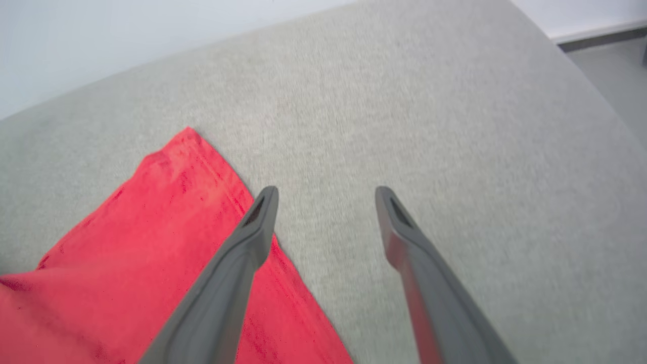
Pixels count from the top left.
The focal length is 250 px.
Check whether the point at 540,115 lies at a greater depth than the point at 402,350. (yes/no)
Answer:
yes
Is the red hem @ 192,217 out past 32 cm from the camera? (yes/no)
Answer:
no
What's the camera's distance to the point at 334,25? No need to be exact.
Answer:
30 cm
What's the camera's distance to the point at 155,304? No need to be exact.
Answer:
19 cm
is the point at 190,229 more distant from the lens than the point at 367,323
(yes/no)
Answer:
yes
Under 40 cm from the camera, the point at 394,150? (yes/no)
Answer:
yes
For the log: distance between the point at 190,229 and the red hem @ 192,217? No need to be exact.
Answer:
1 cm
